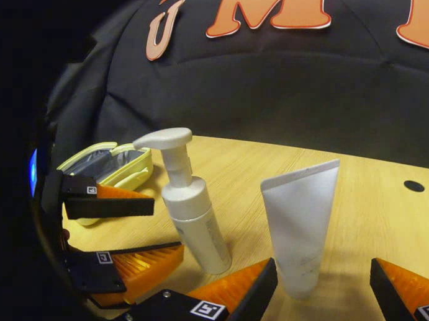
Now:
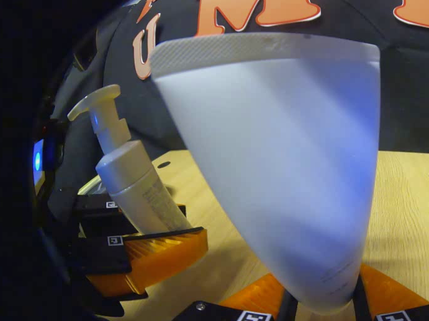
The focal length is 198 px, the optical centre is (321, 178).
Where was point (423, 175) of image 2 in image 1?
[398, 182]
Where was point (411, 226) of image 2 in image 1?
[381, 226]
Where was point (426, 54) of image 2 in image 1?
[418, 73]
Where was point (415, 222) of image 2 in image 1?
[385, 223]
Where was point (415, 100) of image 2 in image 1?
[400, 114]
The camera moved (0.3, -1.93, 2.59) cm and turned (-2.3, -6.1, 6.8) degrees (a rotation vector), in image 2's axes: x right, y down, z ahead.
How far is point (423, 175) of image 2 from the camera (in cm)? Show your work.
Match in image 1: (398, 182)
Lens distortion: too large to triangulate
Estimated depth ≈ 39.5 cm
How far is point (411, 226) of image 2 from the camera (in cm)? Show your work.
Match in image 1: (381, 226)
Lens distortion: too large to triangulate
Estimated depth ≈ 27.4 cm
